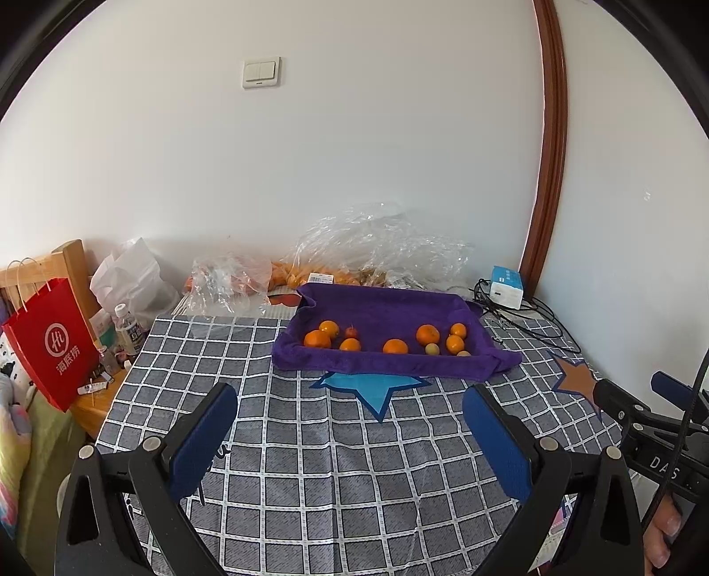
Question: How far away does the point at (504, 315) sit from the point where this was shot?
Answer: ~58 centimetres

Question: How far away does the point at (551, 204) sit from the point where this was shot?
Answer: ~60 centimetres

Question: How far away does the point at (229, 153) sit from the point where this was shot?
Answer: ~53 centimetres

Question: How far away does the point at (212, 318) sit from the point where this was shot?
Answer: ~46 centimetres

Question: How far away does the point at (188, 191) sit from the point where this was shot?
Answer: ~56 centimetres

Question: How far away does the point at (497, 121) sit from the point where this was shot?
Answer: ~52 centimetres

